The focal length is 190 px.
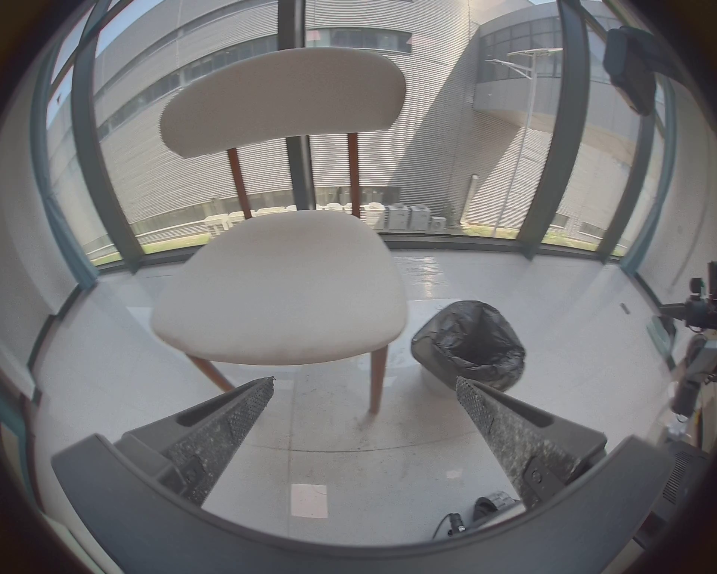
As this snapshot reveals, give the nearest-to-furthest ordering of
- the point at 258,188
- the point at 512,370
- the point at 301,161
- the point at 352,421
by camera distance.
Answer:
1. the point at 512,370
2. the point at 352,421
3. the point at 301,161
4. the point at 258,188

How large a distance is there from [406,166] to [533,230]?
0.986 meters

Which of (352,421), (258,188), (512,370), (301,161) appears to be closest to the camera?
(512,370)

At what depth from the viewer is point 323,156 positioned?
780mm

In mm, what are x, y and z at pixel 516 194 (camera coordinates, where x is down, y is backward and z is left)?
(-591, -948, -1004)

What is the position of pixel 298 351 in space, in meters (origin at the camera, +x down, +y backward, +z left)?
(0.066, -0.194, 0.062)

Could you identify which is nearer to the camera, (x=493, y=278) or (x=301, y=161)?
(x=301, y=161)

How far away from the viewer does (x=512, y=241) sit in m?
1.151

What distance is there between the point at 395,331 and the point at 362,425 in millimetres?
417

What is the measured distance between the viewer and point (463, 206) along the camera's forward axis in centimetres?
100.5

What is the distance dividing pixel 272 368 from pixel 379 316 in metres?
0.526

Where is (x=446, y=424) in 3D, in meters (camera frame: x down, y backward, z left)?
(0.395, -0.466, -0.258)

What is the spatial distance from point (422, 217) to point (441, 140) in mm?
422

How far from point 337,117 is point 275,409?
729 millimetres

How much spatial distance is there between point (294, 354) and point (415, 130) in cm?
100.9

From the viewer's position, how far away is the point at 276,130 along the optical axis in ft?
0.981

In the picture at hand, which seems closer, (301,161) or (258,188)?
(301,161)

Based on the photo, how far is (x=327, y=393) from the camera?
53.6cm

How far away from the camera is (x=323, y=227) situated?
1.181ft

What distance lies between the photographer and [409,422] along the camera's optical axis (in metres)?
0.477

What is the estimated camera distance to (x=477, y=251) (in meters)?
1.107

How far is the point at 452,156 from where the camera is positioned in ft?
2.656

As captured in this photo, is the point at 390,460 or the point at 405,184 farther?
the point at 405,184
